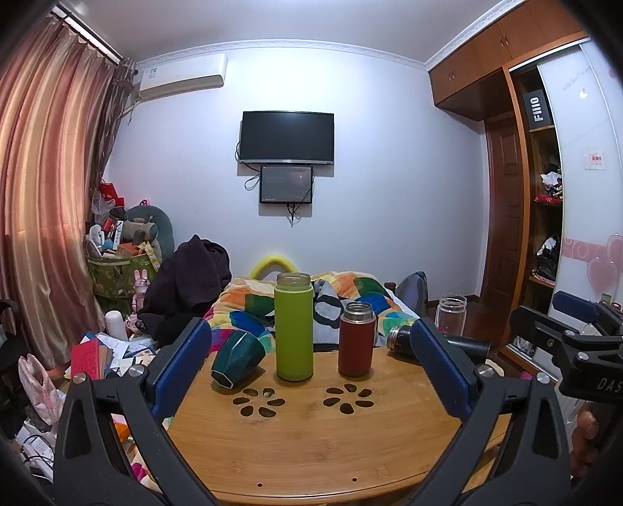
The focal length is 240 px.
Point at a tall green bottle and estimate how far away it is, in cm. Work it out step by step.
Pixel: (293, 290)
Edge pixels: (275, 326), (312, 326)
Size in the image = 312 − 275 = 37 px
Physical size ≈ 5.8 cm
Depth = focal length × physical size ÷ size in the image = 240 × 5.8 ÷ 37 = 37.6 cm
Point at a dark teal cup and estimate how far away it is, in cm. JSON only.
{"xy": [241, 354], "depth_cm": 34.4}
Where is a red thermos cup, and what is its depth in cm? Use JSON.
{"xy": [358, 322], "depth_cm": 36.8}
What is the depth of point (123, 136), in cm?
152.5
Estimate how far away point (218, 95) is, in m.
1.608
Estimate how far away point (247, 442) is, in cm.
21.5
